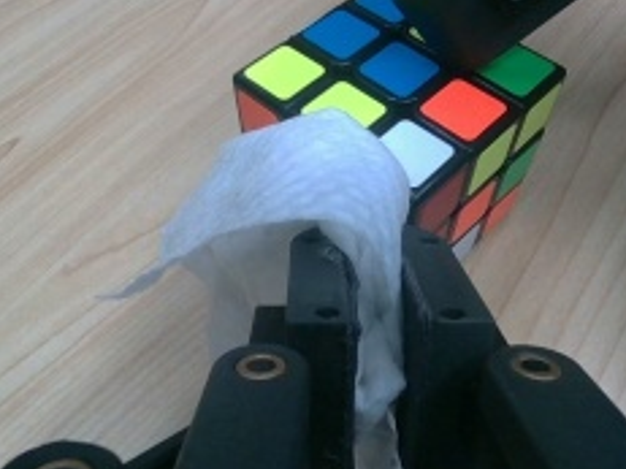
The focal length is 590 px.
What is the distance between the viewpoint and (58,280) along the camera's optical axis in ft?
0.571

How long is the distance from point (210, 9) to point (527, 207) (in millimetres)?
150

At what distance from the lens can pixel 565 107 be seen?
0.208 m

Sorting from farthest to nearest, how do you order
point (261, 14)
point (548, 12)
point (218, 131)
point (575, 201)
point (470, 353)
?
point (261, 14) → point (218, 131) → point (575, 201) → point (548, 12) → point (470, 353)

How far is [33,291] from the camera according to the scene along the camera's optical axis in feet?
0.566

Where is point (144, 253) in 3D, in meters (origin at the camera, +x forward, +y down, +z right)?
(0.179, 0.006, -0.051)

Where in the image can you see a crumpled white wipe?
[304, 196]

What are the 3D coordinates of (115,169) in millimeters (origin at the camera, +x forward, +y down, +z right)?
(198, -22, -66)

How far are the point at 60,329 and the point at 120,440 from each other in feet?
0.127

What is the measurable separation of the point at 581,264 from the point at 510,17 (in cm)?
8.2

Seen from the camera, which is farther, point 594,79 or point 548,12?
point 594,79

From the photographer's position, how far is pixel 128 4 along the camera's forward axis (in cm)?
24.8

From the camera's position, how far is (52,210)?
18.9cm

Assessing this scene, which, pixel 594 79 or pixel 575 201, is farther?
pixel 594 79

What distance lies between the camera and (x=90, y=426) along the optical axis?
14.9 centimetres

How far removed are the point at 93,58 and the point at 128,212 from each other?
7.9cm

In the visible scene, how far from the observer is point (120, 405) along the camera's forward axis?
153mm

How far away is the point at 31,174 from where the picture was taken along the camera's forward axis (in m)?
0.198
